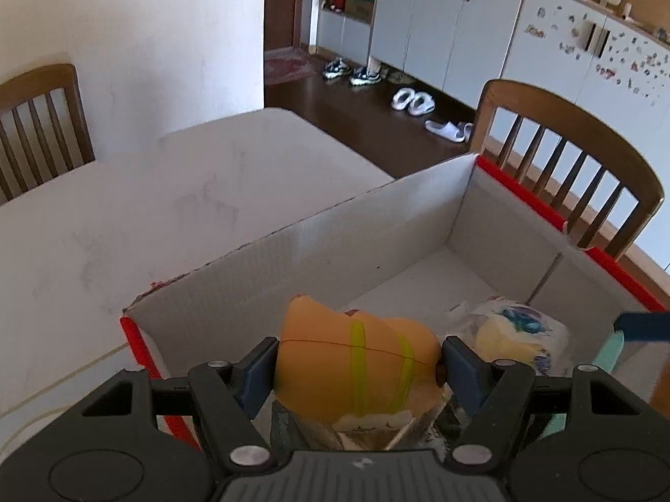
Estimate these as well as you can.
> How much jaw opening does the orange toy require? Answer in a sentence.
The orange toy has a width of 37 mm.
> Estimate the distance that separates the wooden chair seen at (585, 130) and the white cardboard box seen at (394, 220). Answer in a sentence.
The segment joining the wooden chair and the white cardboard box has a length of 621 mm.
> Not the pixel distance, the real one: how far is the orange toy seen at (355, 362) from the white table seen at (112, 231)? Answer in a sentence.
The distance separating the orange toy and the white table is roughly 339 mm.
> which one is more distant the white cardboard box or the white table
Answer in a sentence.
Comparing the white table and the white cardboard box, the more distant object is the white table.
